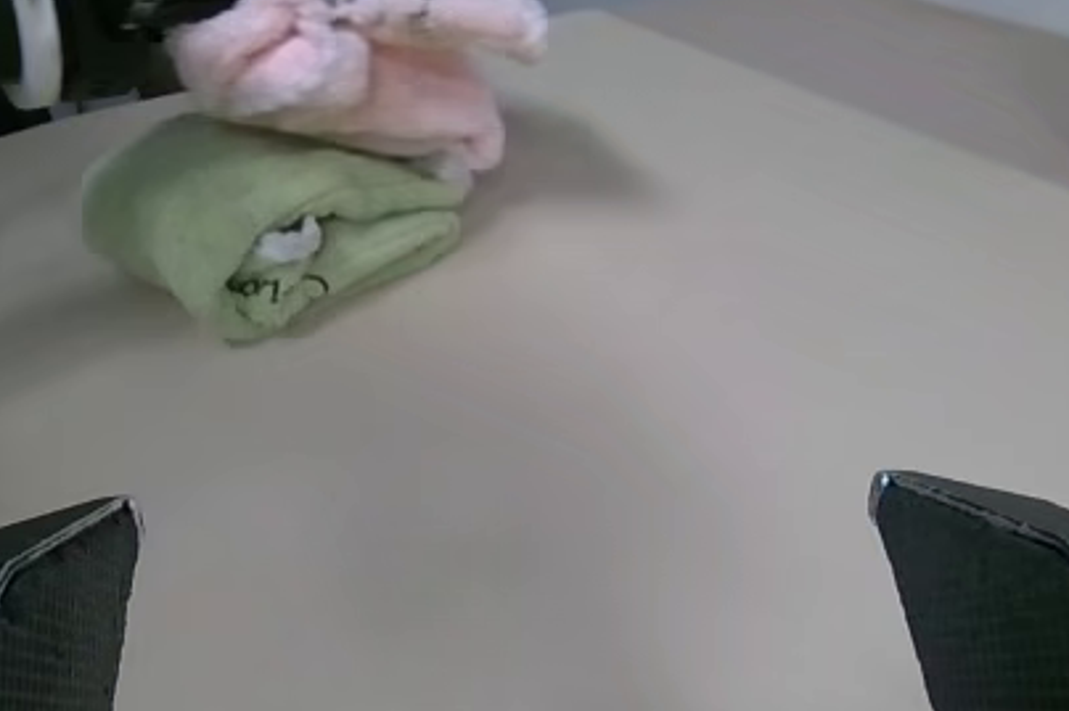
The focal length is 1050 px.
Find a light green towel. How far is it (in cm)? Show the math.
Pixel: (183, 207)
Edge pixels: (82, 198), (412, 271)
Apparent size = sqrt((412 - 82)^2 + (271 - 198)^2) = 338 px
Real size ≈ 14.6 cm
Depth = focal length * real size / apparent size = 1050 * 14.6 / 338 = 45.4 cm
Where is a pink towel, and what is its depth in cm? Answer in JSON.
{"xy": [342, 48], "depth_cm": 38.8}
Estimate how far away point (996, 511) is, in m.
0.08
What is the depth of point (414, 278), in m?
0.46
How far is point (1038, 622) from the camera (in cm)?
7.5
